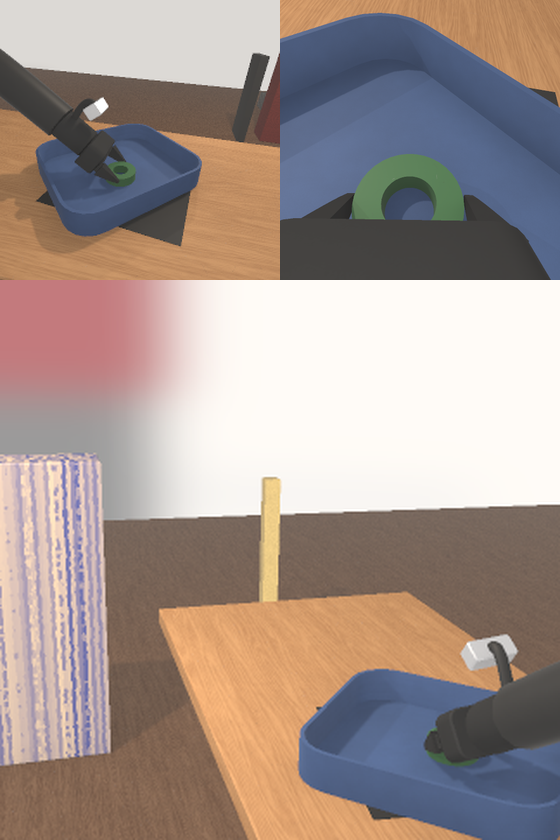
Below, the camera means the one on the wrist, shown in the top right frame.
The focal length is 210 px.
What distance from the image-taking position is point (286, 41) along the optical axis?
16.2cm

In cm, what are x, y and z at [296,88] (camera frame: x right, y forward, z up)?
(-11.2, 19.2, 4.6)

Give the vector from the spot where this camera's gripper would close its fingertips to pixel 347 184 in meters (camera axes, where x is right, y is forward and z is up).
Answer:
(-0.044, 0.017, 0.004)

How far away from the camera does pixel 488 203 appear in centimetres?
14.0

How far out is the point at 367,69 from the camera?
0.21 m

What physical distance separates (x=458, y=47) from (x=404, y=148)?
0.300 ft

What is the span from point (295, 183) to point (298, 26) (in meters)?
0.22

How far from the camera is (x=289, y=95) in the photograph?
19.1 cm

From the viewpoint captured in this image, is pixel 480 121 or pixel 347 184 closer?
pixel 347 184

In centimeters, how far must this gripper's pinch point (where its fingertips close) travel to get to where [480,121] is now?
9.4

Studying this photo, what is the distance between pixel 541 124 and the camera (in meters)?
0.14

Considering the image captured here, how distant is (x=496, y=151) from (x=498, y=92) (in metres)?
0.05

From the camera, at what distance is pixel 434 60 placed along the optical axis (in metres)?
0.19

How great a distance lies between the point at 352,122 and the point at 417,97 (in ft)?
0.21

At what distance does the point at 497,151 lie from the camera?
0.536 feet

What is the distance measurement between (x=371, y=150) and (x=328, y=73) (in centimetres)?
9.8

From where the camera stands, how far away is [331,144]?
0.16 metres

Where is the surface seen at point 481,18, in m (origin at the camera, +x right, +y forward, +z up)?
(0.088, 0.293, 0.174)

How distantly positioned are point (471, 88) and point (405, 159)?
0.09m

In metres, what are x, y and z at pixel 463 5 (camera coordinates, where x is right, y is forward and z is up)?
(0.067, 0.314, 0.205)

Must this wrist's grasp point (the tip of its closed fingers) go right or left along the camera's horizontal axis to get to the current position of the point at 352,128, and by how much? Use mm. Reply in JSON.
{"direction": "left", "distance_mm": 49}

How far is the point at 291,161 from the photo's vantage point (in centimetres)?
15.4
